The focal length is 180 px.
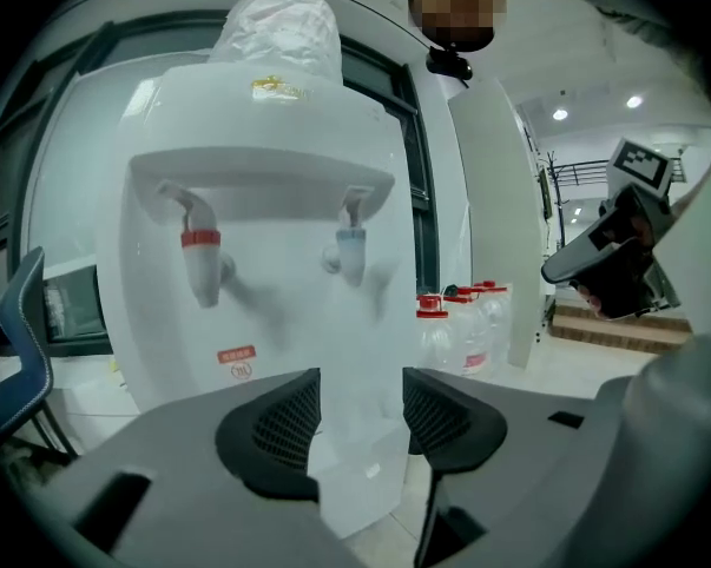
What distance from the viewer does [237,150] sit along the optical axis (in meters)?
0.101

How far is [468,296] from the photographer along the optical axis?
0.704 m

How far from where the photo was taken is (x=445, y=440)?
0.052 meters

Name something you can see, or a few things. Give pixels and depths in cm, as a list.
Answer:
- red tap [201, 261]: 9.2 cm
- blue tap [351, 245]: 13.5 cm

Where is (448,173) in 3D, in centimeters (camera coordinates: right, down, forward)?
(64.8, -77.5, 104.5)

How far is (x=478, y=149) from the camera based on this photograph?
2.712ft

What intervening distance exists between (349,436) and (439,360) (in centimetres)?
39.5

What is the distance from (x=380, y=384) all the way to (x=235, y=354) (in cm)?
17.8

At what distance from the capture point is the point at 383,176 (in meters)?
0.173

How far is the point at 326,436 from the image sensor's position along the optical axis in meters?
0.186

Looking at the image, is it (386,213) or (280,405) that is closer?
(280,405)

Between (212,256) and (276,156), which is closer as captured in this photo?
(212,256)

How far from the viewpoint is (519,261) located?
2.509 ft

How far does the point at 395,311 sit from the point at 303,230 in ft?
0.452

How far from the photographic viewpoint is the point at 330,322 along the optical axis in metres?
0.187

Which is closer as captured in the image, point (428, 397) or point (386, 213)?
point (428, 397)

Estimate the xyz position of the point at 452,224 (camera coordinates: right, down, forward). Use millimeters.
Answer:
(658, -409, 1094)

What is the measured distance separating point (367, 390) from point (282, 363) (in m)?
0.118
